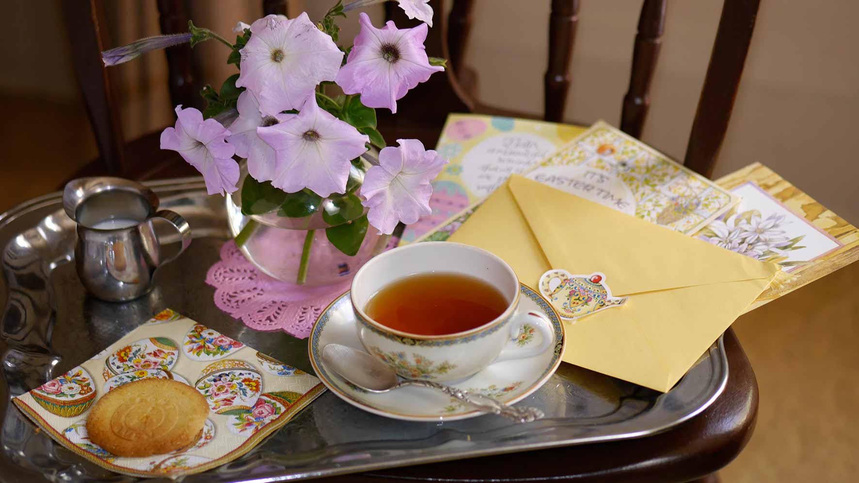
The point at (511, 151) or the white teacup with floral design at pixel (448, 345), farther from camera?
Answer: The farther one is the point at (511, 151).
From the camera's point of view, is the card with floral border at pixel (621, 183) more than 180 cm away? (Y/N)
Answer: N
The silver teaspoon vs the pink lace doily: is the first one nearer the camera? (Y/N)
Answer: Y
